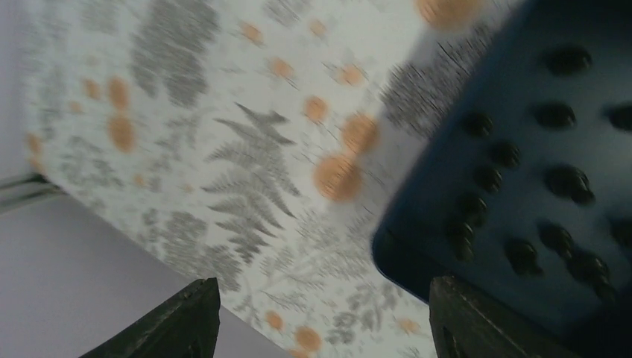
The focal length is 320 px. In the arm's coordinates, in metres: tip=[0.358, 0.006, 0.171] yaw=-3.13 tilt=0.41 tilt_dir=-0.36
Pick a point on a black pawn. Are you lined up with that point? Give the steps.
Black pawn: pixel (567, 60)
Going straight down, the gripper lands at: (405, 165)
Gap right in the image ≈ 0.087 m
Gap up in the image ≈ 0.069 m
Image right, in the arm's axes = (cos(yaw), sin(yaw)) = (cos(-3.13), sin(-3.13)) = (-1.000, -0.012)
Image up, in the arm's axes = (-sin(yaw), cos(yaw)) = (0.012, -1.000)
Move = gap right × image right + gap up × image up = 0.087 × (-1.000, -0.012) + 0.069 × (0.012, -1.000) = (-0.086, -0.070) m
Goal = tip + move = (0.358, 0.006) + (-0.086, -0.070) = (0.272, -0.064) m
Length of the move = √((-0.086)² + (-0.070)²) = 0.111 m
Lined up (within 0.02 m)? 0.111 ≥ 0.02, so no
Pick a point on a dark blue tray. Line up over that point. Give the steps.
Dark blue tray: pixel (569, 294)
Going straight down, the gripper lands at: (405, 165)
Gap right in the image ≈ 0.114 m
Gap up in the image ≈ -0.083 m
Image right, in the arm's axes = (cos(yaw), sin(yaw)) = (cos(-3.13), sin(-3.13)) = (-1.000, -0.012)
Image up, in the arm's axes = (-sin(yaw), cos(yaw)) = (0.012, -1.000)
Move = gap right × image right + gap up × image up = 0.114 × (-1.000, -0.012) + (-0.083) × (0.012, -1.000) = (-0.115, 0.082) m
Goal = tip + move = (0.358, 0.006) + (-0.115, 0.082) = (0.243, 0.088) m
Length of the move = √((-0.115)² + 0.082²) = 0.141 m
Lined up already (within 0.02 m)? 0.141 ≥ 0.02, so no
